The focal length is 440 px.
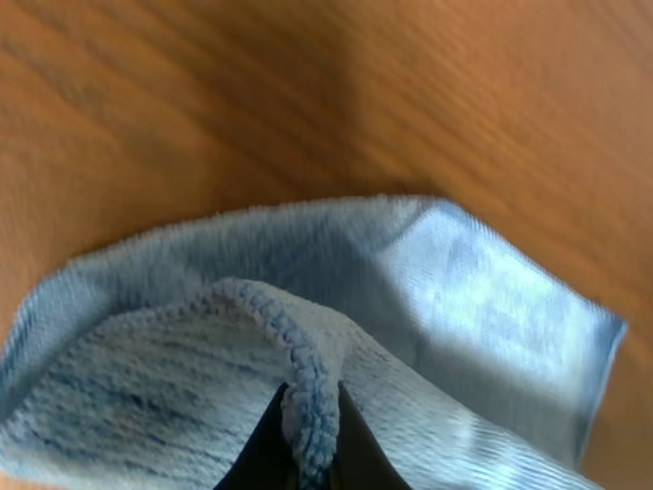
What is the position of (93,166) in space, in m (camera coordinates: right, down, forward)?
(-0.075, -0.025, 0.137)

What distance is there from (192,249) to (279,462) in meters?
0.103

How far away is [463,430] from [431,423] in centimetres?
2.0

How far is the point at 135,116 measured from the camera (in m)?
0.144

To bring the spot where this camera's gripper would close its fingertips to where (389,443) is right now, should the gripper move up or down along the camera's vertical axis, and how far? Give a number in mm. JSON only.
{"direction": "down", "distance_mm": 51}

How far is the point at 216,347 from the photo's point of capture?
145 millimetres

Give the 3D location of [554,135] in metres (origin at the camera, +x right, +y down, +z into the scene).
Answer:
(0.131, -0.063, 0.260)

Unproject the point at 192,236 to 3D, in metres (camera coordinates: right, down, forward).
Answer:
(-0.047, -0.003, 0.152)

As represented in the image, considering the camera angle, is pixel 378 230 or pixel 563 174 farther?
pixel 563 174

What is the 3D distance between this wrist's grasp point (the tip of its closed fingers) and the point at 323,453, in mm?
32

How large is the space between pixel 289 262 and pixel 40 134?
0.094 metres

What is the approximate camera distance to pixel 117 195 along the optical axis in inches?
5.56

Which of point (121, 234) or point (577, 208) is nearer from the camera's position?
point (121, 234)

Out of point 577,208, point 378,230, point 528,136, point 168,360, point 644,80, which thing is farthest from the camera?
point 644,80

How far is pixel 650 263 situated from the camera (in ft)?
1.047

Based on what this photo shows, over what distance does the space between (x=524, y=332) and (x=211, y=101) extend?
7.85 inches

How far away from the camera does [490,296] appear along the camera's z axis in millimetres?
229

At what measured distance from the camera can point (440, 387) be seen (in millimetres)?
213

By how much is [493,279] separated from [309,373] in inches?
6.67

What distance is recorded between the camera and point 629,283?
11.99 inches

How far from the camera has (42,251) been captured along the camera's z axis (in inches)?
5.13

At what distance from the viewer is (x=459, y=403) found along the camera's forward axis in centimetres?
21.6

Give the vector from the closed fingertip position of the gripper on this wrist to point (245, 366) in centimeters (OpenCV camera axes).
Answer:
(-2.2, 0.7, 5.3)

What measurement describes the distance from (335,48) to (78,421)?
0.166 m

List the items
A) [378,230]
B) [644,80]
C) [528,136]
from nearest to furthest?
1. [378,230]
2. [528,136]
3. [644,80]

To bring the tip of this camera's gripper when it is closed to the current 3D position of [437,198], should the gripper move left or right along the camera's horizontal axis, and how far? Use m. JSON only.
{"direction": "right", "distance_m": 0.058}

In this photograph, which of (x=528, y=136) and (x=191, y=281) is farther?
(x=528, y=136)
